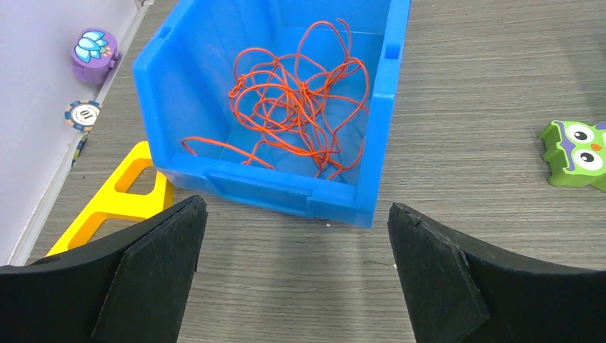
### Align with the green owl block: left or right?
From what I can see, right.

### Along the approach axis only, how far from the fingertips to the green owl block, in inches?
2.7 inches from the fingertips.

